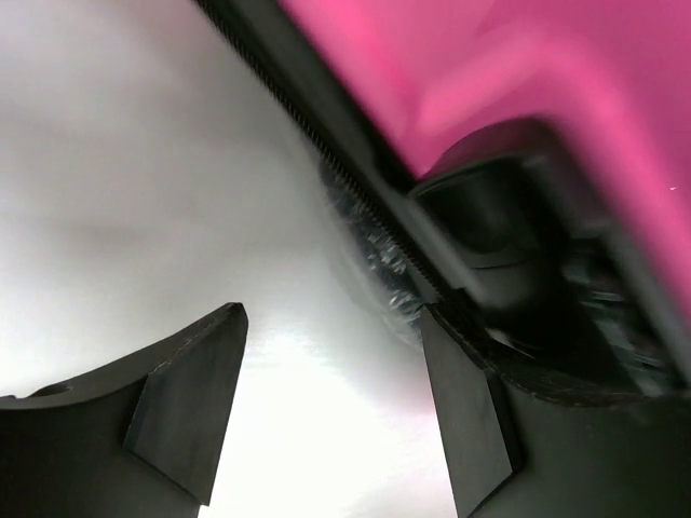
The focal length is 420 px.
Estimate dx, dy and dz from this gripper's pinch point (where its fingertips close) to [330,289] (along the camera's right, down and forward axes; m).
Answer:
(-0.003, -0.004, 0.063)

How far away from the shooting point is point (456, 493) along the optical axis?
10.6 cm

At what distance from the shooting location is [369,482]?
22.0 centimetres

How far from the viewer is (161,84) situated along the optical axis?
17.3 cm

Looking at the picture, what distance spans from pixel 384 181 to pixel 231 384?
81 millimetres

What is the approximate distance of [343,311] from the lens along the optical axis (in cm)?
21.6

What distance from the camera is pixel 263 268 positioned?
194 mm

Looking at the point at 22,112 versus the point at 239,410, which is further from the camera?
the point at 239,410

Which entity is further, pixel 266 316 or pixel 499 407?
pixel 266 316

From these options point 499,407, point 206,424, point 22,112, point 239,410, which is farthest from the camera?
point 239,410

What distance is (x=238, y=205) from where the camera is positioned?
188 mm

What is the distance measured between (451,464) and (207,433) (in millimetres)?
65

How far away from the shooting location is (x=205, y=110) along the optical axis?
0.18m

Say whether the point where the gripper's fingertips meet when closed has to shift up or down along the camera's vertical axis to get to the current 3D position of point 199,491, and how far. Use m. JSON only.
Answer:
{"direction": "down", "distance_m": 0.041}

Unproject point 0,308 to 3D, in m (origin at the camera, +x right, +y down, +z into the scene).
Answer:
(-0.120, 0.015, 0.144)

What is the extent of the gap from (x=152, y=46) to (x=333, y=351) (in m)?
0.16

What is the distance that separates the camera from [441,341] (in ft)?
0.40

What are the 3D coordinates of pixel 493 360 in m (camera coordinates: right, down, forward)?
(0.031, 0.021, 0.090)

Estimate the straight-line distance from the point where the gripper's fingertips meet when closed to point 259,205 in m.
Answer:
0.07

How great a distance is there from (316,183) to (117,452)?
0.522 ft

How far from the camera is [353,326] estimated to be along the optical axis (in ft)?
0.71

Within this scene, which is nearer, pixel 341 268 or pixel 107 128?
pixel 107 128

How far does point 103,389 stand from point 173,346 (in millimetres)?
26

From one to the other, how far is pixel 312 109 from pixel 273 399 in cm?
12.9

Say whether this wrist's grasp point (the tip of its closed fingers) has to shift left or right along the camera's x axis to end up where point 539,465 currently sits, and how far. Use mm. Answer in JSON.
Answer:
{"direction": "right", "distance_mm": 34}

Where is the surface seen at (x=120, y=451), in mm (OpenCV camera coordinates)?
(-38, 31, 69)

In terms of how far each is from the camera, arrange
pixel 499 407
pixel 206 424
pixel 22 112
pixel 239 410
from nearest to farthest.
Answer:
1. pixel 499 407
2. pixel 206 424
3. pixel 22 112
4. pixel 239 410
